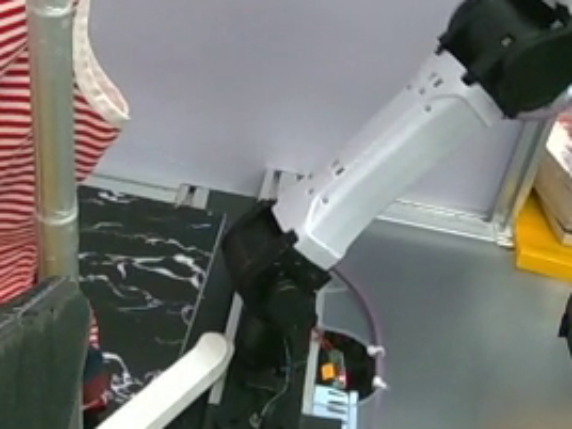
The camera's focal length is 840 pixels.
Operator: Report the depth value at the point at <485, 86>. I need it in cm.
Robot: Roughly 59 cm.
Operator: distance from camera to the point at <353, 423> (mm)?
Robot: Roughly 729 mm.
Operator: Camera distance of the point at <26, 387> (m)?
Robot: Roughly 0.12 m.
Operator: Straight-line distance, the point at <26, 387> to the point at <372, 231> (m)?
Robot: Roughly 0.86 m.
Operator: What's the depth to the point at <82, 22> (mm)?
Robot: Roughly 558 mm.
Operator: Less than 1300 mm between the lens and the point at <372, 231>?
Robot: Yes.
